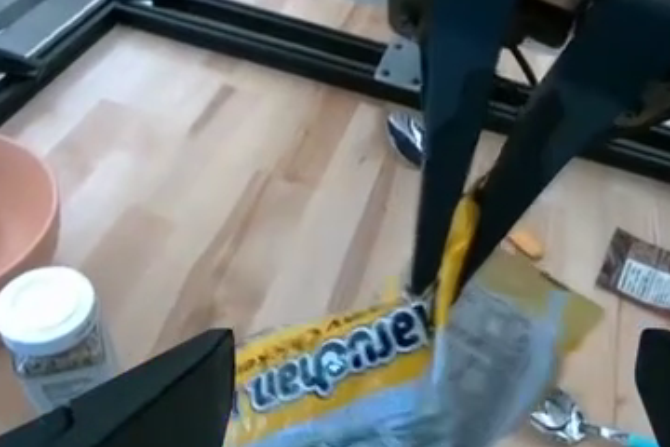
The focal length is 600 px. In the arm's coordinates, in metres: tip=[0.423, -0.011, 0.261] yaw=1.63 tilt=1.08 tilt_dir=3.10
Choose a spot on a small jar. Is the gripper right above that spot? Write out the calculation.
Small jar: pixel (47, 325)
Spot straight below the gripper: (402, 443)
Offset right in the image ~ -0.144 m
Offset up in the image ~ 0.102 m
Image right, in the arm's axes = (cos(yaw), sin(yaw)) = (cos(1.63), sin(1.63)) = (-0.059, 0.998)
Image up, in the arm's axes = (-sin(yaw), cos(yaw)) = (-0.998, -0.059)
Move = offset right * image right + offset up * image up = -0.144 * (-0.059, 0.998) + 0.102 * (-0.998, -0.059) = (-0.093, -0.150) m
Target = tip + move = (0.423, -0.011) + (-0.093, -0.150) = (0.330, -0.161) m
Length of the move = sqrt((-0.093)**2 + (-0.150)**2) = 0.176 m
Lined up (within 0.02 m)? 0.176 >= 0.02, so no
